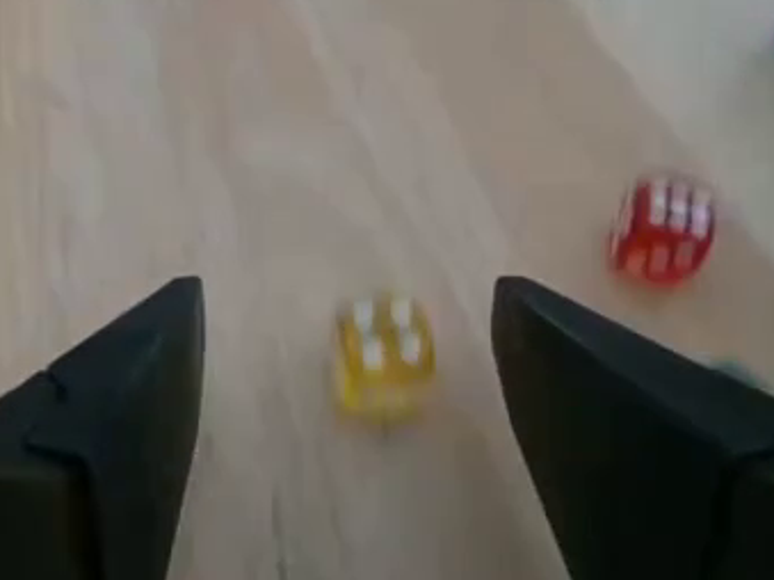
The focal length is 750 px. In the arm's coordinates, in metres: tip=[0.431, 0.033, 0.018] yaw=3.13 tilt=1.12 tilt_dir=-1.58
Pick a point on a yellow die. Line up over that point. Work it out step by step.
Yellow die: pixel (387, 339)
Where the gripper would land: (351, 335)
Error right in the picture ~ 0.005 m
Error up in the picture ~ -0.001 m
Picture right, in the arm's axes = (cos(yaw), sin(yaw)) = (cos(3.13), sin(3.13)) = (-1.000, 0.012)
Picture up, in the arm's axes = (-sin(yaw), cos(yaw)) = (-0.012, -1.000)
Move = error right * picture right + error up * picture up = 0.005 * (-1.000, 0.012) + (-0.001) * (-0.012, -1.000) = (-0.005, 0.001) m
New position = tip + move = (0.431, 0.033) + (-0.005, 0.001) = (0.426, 0.034) m
Length of the move = sqrt((-0.005)**2 + 0.001**2) = 0.005 m
Lined up to begin with (within 0.02 m)? 0.005 < 0.02, so yes
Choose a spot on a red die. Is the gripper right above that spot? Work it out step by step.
Red die: pixel (665, 220)
Where the gripper would land: (351, 335)
Error right in the picture ~ 0.056 m
Error up in the picture ~ 0.023 m
Picture right, in the arm's axes = (cos(yaw), sin(yaw)) = (cos(3.13), sin(3.13)) = (-1.000, 0.012)
Picture up, in the arm's axes = (-sin(yaw), cos(yaw)) = (-0.012, -1.000)
Move = error right * picture right + error up * picture up = 0.056 * (-1.000, 0.012) + 0.023 * (-0.012, -1.000) = (-0.056, -0.022) m
New position = tip + move = (0.431, 0.033) + (-0.056, -0.022) = (0.375, 0.011) m
Length of the move = sqrt((-0.056)**2 + (-0.022)**2) = 0.060 m
Lined up (within 0.02 m)? 0.060 >= 0.02, so no
